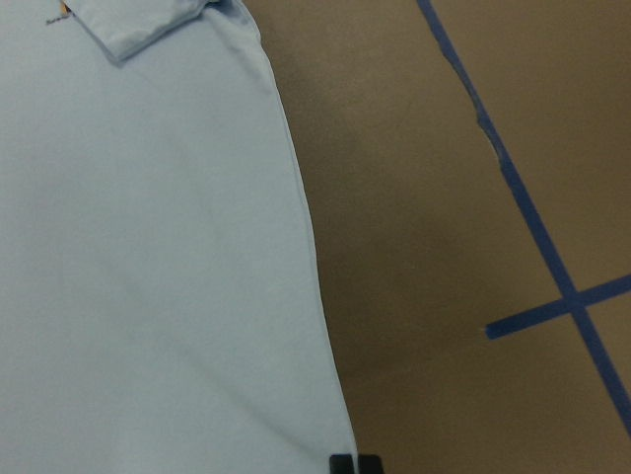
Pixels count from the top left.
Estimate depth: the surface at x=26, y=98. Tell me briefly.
The distance between the lens and the surface at x=26, y=98 is 15.4in.

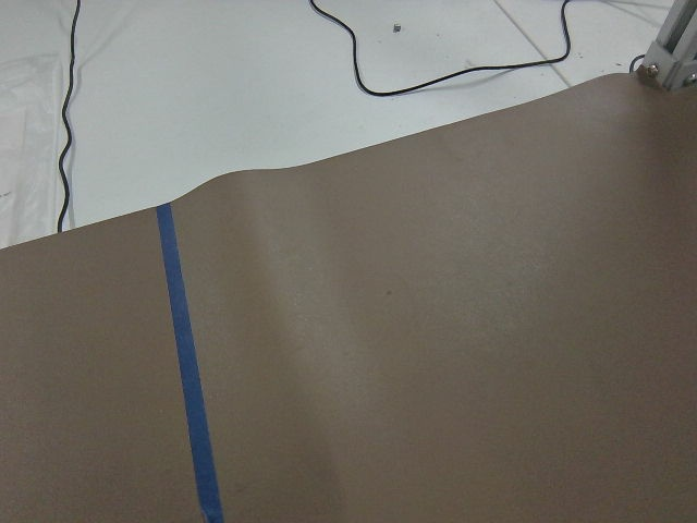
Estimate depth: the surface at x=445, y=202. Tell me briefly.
The distance between the lens and the surface at x=445, y=202 is 13.0in.

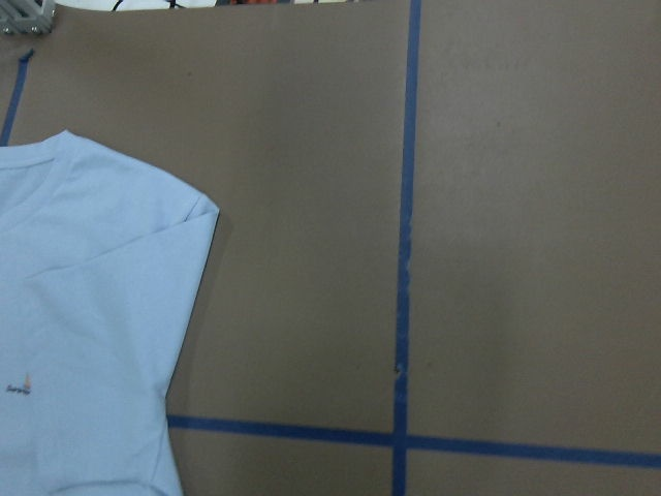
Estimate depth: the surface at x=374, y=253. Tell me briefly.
The distance between the lens and the surface at x=374, y=253 is 15.6in.

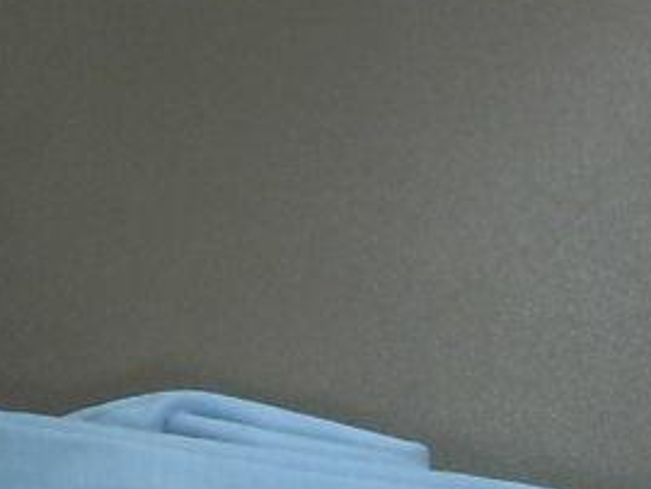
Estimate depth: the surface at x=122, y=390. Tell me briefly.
The distance between the lens and the surface at x=122, y=390 is 7.6in.

